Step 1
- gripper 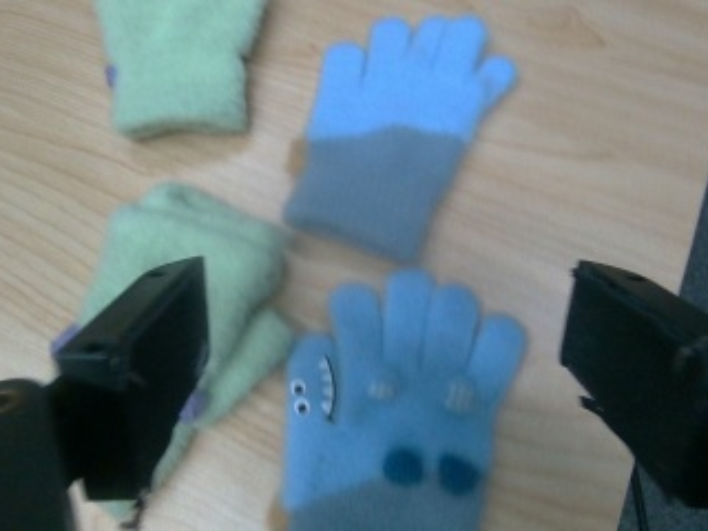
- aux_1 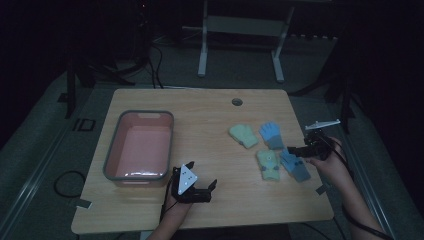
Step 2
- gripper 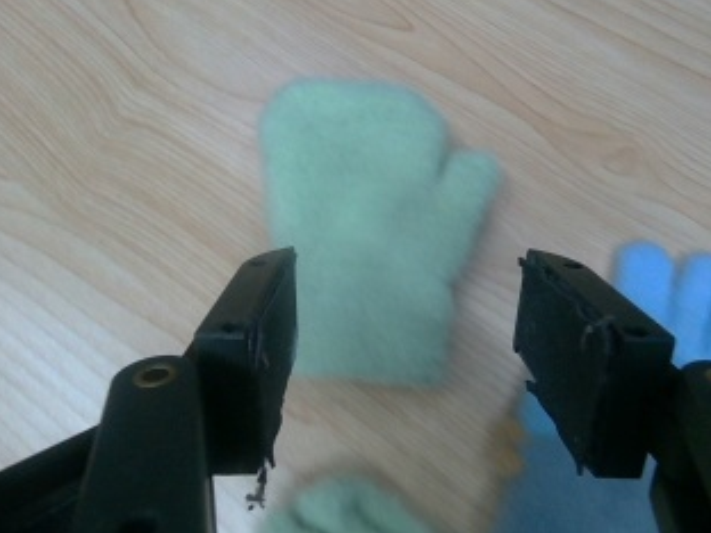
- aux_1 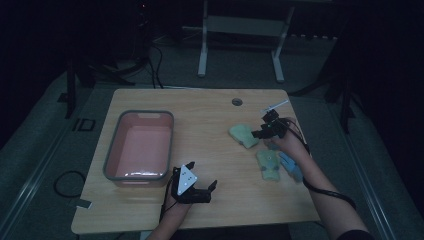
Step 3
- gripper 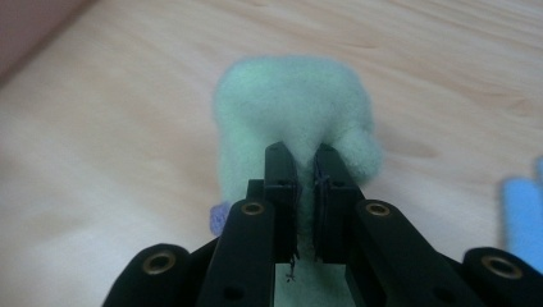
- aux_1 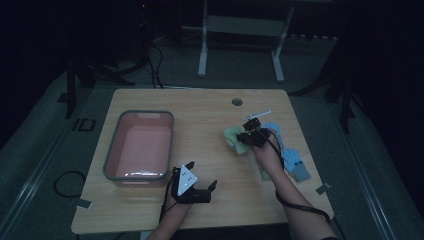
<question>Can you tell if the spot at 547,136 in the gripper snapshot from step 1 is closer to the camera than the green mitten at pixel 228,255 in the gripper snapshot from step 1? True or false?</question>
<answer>false</answer>
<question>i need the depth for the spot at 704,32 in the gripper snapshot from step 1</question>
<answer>243 millimetres</answer>
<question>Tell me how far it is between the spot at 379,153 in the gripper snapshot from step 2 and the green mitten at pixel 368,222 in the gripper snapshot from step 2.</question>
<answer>25 millimetres</answer>
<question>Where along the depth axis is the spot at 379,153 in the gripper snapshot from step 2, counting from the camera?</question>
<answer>172 millimetres</answer>
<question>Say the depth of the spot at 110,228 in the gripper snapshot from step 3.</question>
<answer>174 millimetres</answer>
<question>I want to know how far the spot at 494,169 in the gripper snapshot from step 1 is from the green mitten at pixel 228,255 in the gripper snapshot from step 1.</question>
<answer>123 millimetres</answer>
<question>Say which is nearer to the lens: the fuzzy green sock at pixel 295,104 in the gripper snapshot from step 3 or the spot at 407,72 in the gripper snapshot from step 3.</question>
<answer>the fuzzy green sock at pixel 295,104 in the gripper snapshot from step 3</answer>
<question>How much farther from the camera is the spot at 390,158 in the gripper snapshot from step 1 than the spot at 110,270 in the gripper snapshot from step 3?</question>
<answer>38 millimetres</answer>
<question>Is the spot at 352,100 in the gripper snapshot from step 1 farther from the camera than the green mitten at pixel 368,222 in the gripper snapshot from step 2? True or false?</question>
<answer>true</answer>
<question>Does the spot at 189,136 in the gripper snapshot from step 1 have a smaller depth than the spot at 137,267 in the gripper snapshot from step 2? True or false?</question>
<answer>false</answer>
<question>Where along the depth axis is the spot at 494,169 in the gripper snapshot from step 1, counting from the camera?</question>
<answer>217 millimetres</answer>
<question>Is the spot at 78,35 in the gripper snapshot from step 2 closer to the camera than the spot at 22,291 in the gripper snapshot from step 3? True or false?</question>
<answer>false</answer>
